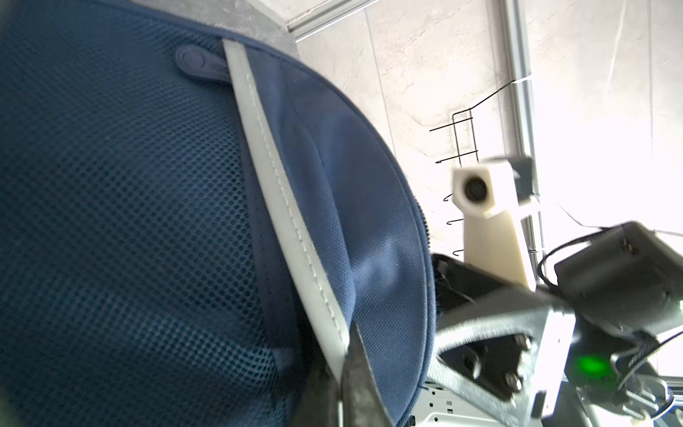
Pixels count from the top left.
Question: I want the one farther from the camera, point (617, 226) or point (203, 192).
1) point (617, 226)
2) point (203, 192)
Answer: 1

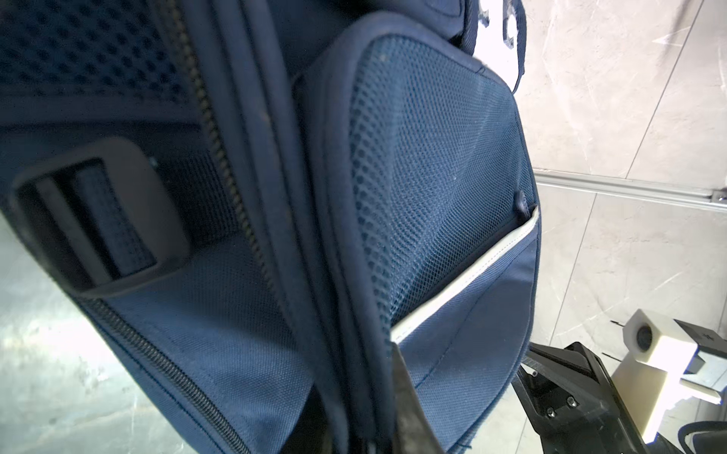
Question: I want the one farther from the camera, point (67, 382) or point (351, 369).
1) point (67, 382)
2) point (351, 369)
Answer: 1

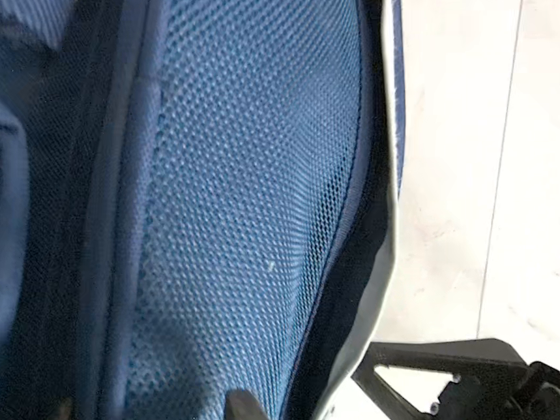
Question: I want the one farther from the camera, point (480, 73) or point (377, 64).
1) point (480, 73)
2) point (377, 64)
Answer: 1

